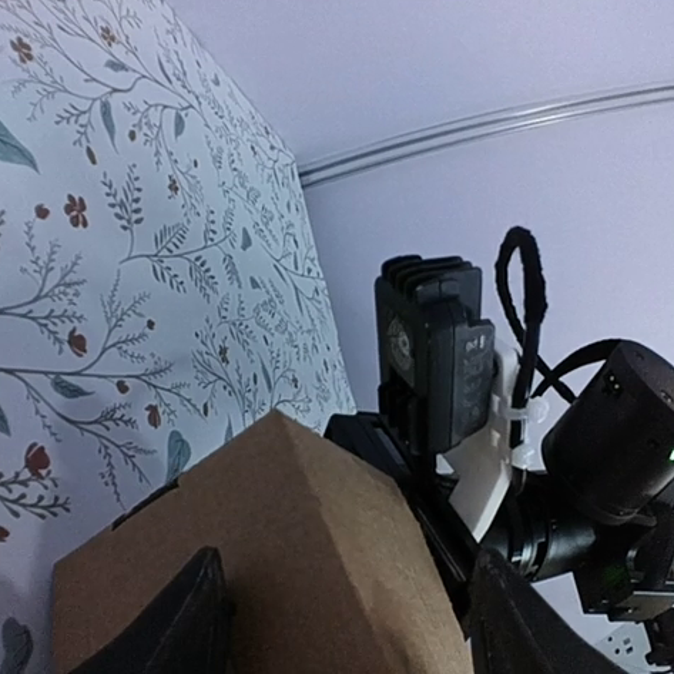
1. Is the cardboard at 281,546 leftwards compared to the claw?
Yes
